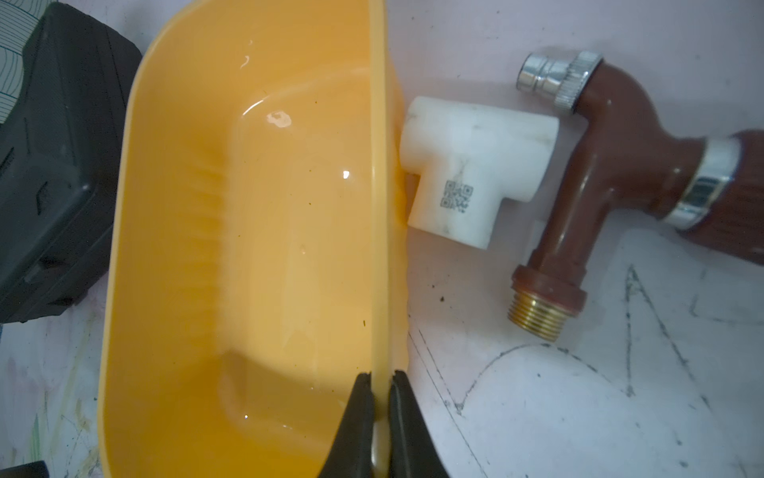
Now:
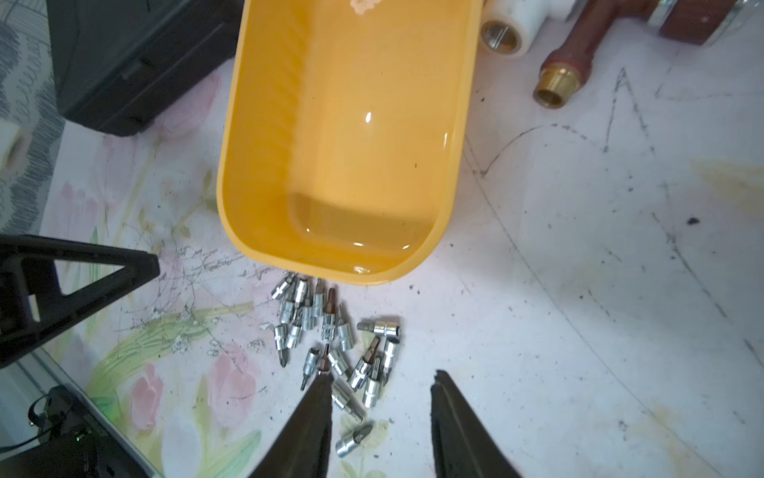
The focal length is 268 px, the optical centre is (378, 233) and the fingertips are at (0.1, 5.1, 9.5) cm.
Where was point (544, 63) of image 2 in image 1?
[514, 282]
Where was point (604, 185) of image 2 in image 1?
[640, 450]
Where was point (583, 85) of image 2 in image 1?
[577, 315]
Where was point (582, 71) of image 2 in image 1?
[571, 304]
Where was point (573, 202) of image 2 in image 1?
[596, 471]
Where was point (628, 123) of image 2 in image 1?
[656, 353]
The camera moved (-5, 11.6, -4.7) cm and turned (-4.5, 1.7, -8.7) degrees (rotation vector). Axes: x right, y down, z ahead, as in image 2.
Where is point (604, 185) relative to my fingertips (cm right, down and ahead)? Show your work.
Same point in image 1: (640, 450)
Lens distortion: small
Without the rotation = (640, 450) rotated by (4.5, -1.7, 8.7) degrees = (579, 445)
Shift in y = 445 − 185 = 260 px
Pixels from centre = 445 − 233 = 212 px
Depth = (focal length × move down − pixels from centre × move ahead) ÷ shift = (268 × 11.6 − 212 × (-4.7)) ÷ 260 = (3108.8 − (-996.4)) ÷ 260 = 4105.2 ÷ 260 = 15.8 cm
Right of the camera ≈ 13.4 cm
Down from the camera ≈ -2.6 cm
From the fingertips = (right, down, depth) − fingertips = (13.4, -2.6, 15.8) − (0.1, 5.1, 9.5) = (13.3, -7.7, 6.3) cm
Would closing now pinch that exact spot? no
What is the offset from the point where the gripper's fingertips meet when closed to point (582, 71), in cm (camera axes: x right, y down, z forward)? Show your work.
Same point in image 1: (571, 304)
Lens distortion: small
Without the rotation = (571, 304) rotated by (4.5, -1.7, 8.7) degrees = (545, 307)
Shift in y = 307 − 71 = 236 px
Pixels from centre = 307 − 233 = 74 px
Depth = (focal length × move down − pixels from centre × move ahead) ÷ shift = (268 × 11.6 − 74 × (-4.7)) ÷ 236 = (3108.8 − (-347.8)) ÷ 236 = 3456.6 ÷ 236 = 14.6 cm
Right of the camera ≈ 11.1 cm
Down from the camera ≈ -8.2 cm
From the fingertips = (right, down, depth) − fingertips = (11.1, -8.2, 14.6) − (0.1, 5.1, 9.5) = (11.0, -13.3, 5.1) cm
Would closing now pinch that exact spot? no
